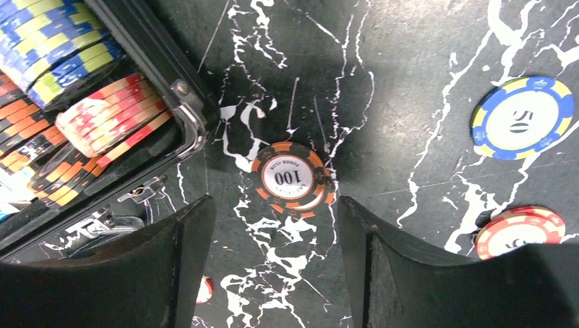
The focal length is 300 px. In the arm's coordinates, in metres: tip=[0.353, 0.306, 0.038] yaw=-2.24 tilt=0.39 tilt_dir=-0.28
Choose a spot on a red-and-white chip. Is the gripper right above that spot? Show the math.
Red-and-white chip: at (515, 229)
Spot straight below the gripper: (279, 185)
Gap right in the picture: about 0.128 m
Gap up in the picture: about -0.017 m
Picture right, in the arm's axes = (cos(yaw), sin(yaw)) = (cos(-2.24), sin(-2.24)) = (-0.620, -0.784)
Picture up, in the arm's axes = (-sin(yaw), cos(yaw)) = (0.784, -0.620)
Move = gap right * picture right + gap up * picture up = 0.128 * (-0.620, -0.784) + (-0.017) * (0.784, -0.620) = (-0.093, -0.090) m
Target = tip + move = (0.353, 0.306) + (-0.093, -0.090) = (0.260, 0.216) m
Distance to move = sqrt((-0.093)^2 + (-0.090)^2) = 0.129 m
Lined up (within 0.02 m)? 0.129 >= 0.02, so no
